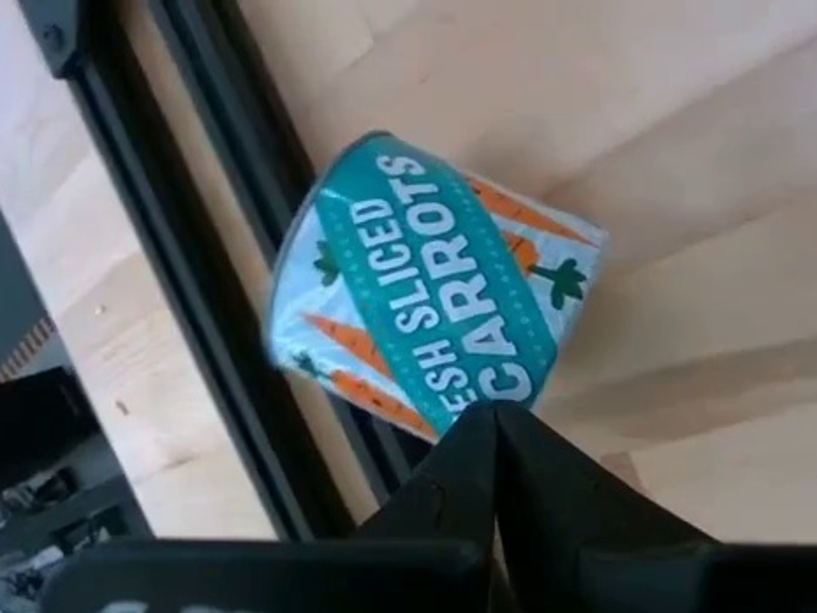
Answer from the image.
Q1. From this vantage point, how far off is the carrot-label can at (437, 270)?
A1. 120 mm

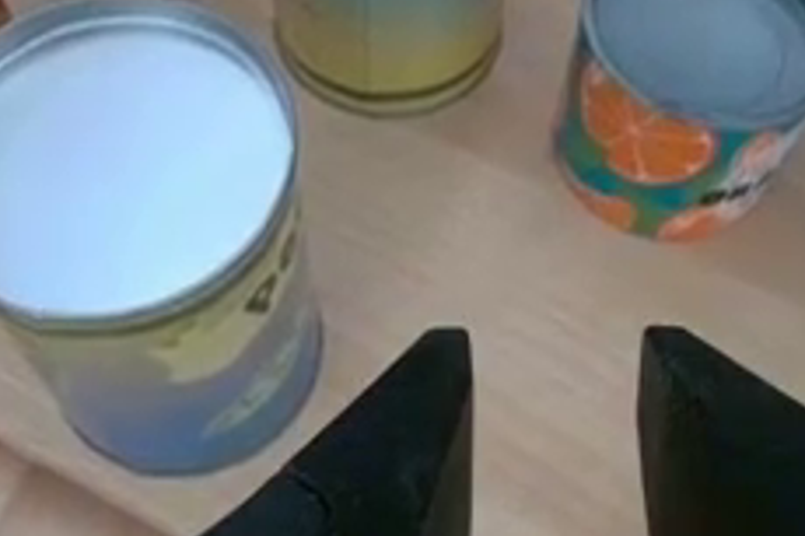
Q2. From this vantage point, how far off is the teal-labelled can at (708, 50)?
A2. 282 mm

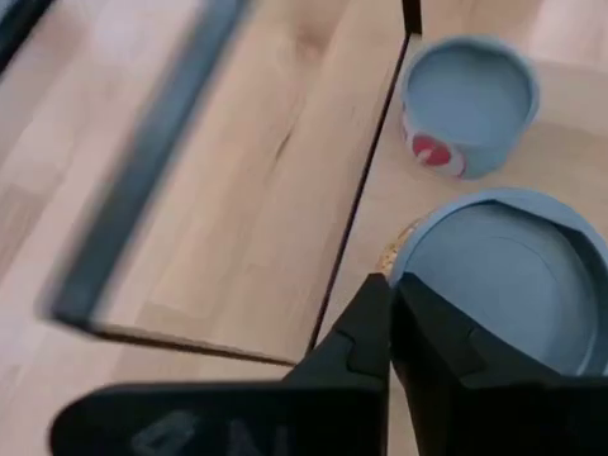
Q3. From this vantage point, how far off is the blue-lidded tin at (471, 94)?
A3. 202 mm

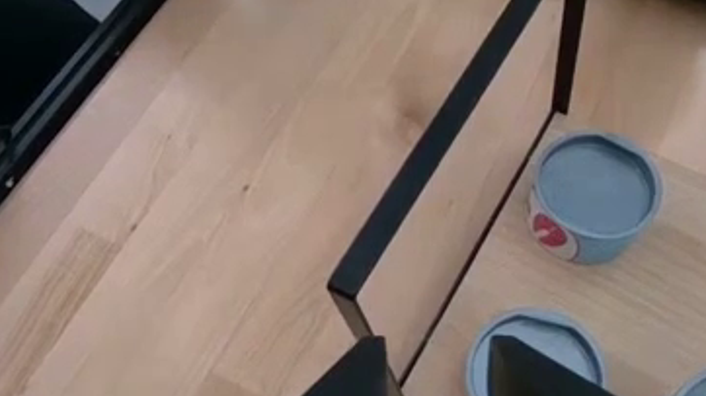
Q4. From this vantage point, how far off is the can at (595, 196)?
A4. 326 mm

